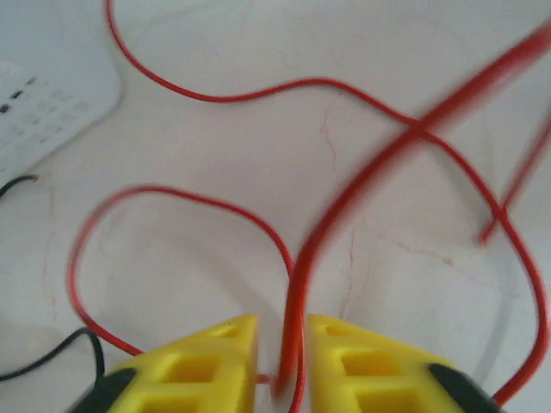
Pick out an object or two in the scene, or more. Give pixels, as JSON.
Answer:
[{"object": "red strand", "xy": [366, 174]}]

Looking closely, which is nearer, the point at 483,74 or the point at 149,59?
the point at 483,74

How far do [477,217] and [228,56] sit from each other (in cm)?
14.9

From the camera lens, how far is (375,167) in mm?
141

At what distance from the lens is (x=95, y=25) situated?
241 millimetres

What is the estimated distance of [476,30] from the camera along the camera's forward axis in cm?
14.6

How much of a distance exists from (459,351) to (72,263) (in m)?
0.183

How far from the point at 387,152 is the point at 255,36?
0.103m

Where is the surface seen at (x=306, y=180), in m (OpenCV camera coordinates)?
(0.013, -0.011, 0.150)

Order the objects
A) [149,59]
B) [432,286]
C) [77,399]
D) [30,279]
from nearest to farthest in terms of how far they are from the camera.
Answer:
[432,286], [77,399], [30,279], [149,59]

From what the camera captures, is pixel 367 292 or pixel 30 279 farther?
pixel 30 279

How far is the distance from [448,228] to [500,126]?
1.81 inches

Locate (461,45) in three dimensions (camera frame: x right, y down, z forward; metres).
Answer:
(0.081, -0.070, 0.146)

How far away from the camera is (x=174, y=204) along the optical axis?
0.169 meters

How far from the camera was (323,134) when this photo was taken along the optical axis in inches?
6.07

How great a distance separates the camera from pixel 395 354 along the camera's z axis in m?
0.069

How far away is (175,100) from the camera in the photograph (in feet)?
0.629

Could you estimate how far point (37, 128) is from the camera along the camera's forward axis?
0.181m
